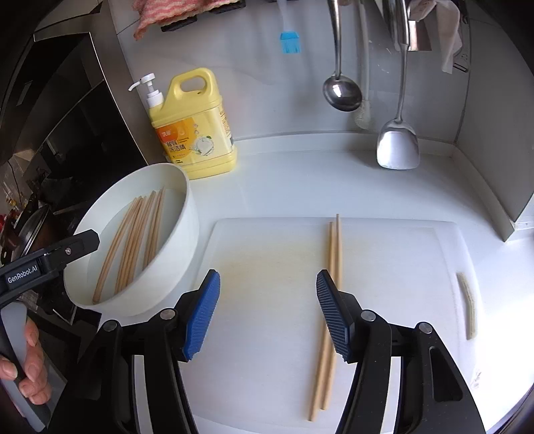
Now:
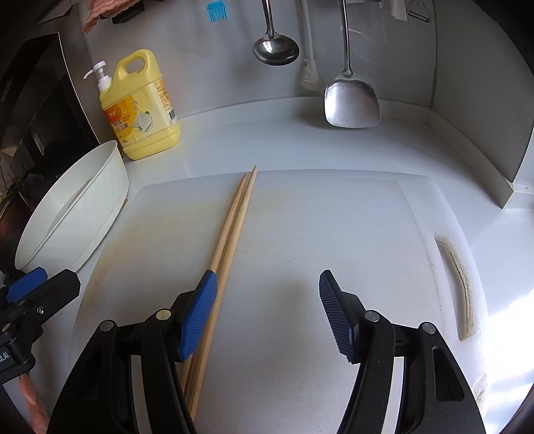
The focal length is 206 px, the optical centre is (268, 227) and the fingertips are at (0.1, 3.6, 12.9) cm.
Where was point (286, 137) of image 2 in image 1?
[345, 175]
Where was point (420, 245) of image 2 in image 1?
[447, 280]
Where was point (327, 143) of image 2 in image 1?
[379, 185]
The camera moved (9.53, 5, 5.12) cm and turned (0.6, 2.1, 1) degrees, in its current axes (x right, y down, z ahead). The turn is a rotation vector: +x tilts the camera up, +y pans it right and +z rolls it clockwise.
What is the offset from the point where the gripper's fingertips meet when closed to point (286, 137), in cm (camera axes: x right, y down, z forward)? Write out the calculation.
Match in image 1: (345, 175)
Lens distortion: too large to triangulate
Depth by eye ≈ 29.7 cm
Right of the camera ≈ 2.8 cm
Down from the camera ≈ -14.0 cm
Offset = (right, down, depth) - fingertips = (2.8, -14.0, 29.7) - (0.1, 3.6, 12.9) = (2.7, -17.6, 16.8) cm
Between the fingers? no
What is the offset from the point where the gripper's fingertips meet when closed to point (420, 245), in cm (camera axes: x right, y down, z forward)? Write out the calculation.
Match in image 1: (447, 280)
Lens distortion: too large to triangulate
Depth by eye ≈ 13.6 cm
Right of the camera ≈ 12.6 cm
Down from the camera ≈ 1.5 cm
Offset = (right, down, depth) - fingertips = (12.6, 1.5, 13.6) - (0.1, 3.6, 12.9) = (12.5, -2.1, 0.7) cm
Between the fingers? no
